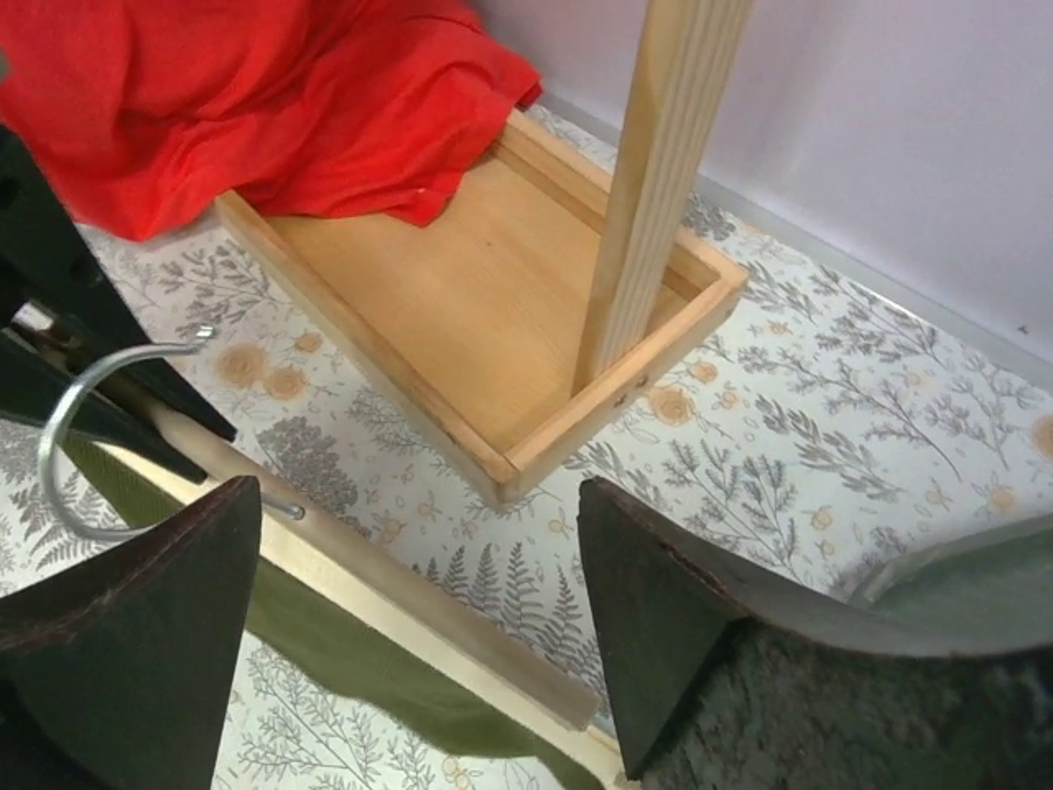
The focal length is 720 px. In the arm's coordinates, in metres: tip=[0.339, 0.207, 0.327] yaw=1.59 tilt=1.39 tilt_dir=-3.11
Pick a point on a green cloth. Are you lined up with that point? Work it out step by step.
Green cloth: pixel (351, 659)
Where the gripper would land if lowered straight down: (467, 689)
Gap right in the picture ≈ -0.067 m
Gap up in the picture ≈ 0.013 m
Picture right, in the arm's axes = (cos(yaw), sin(yaw)) = (cos(1.59), sin(1.59)) = (-0.019, 1.000)
Picture up, in the arm's axes = (-sin(yaw), cos(yaw)) = (-1.000, -0.019)
Move = gap right * picture right + gap up * picture up = -0.067 * (-0.019, 1.000) + 0.013 * (-1.000, -0.019) = (-0.012, -0.067) m
Target = tip + move = (0.339, 0.207) + (-0.012, -0.067) = (0.327, 0.140) m
Length of the move = sqrt((-0.012)^2 + (-0.067)^2) = 0.068 m
Lined up (within 0.02 m)? 0.068 >= 0.02, so no
